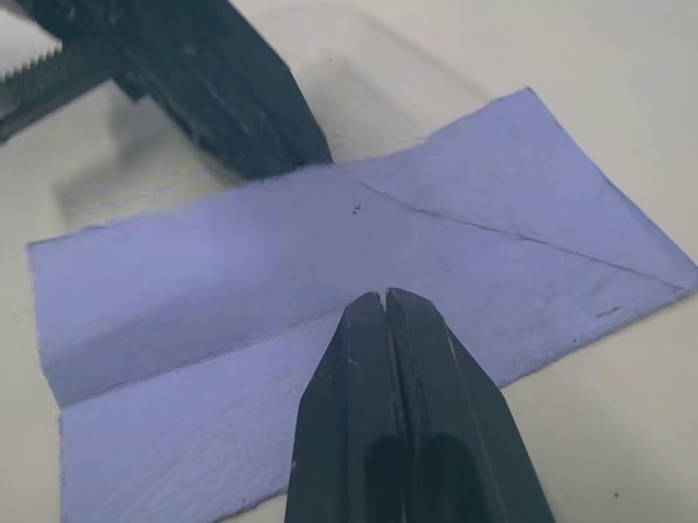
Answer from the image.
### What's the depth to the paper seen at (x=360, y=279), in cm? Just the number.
10.6

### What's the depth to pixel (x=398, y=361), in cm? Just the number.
6.9

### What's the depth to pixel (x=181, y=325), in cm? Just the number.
9.9

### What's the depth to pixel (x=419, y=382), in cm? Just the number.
6.4

